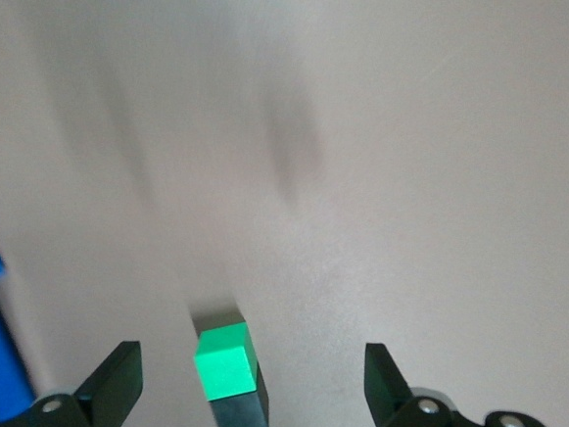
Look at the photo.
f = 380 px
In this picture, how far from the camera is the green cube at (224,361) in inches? 9
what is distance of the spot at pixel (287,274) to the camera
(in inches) 11
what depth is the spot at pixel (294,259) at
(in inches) 11
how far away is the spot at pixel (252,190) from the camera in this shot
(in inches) 10
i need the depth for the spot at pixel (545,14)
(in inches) 9
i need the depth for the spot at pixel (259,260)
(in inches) 11
